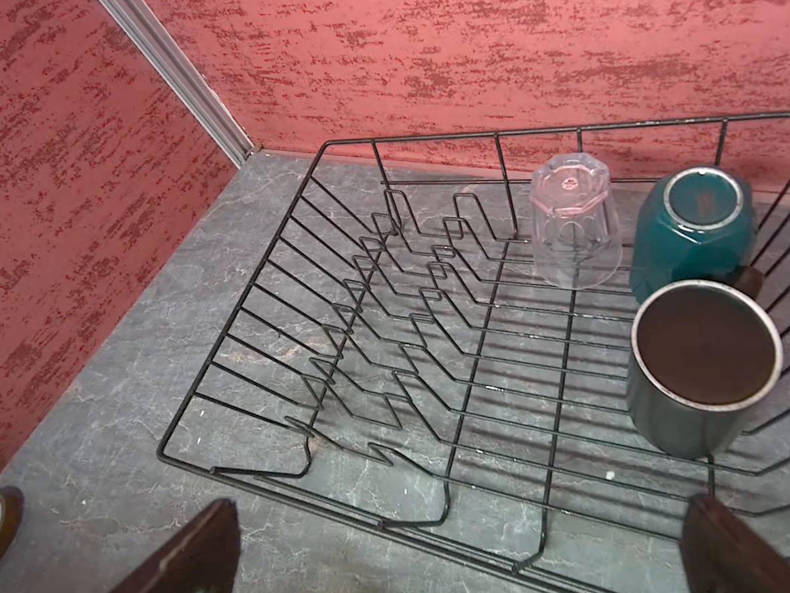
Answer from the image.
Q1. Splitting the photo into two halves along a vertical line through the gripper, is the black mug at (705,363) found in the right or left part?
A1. right

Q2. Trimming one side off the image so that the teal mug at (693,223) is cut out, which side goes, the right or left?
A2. right

